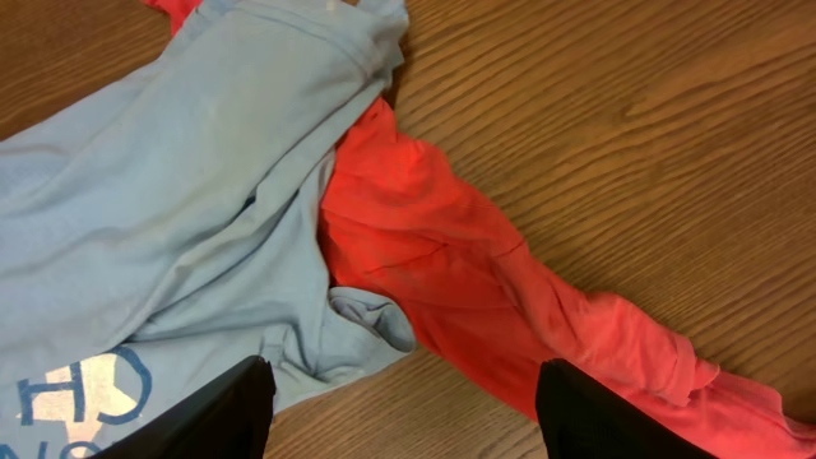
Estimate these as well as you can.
Along the gripper's pointing direction, would the red garment located at x=423, y=244 lie beyond a 0.4 metres advance? -> no
In the left-right direction, how far is the red garment located at x=423, y=244 from the fingers in meters? Positive means left. -> -0.012
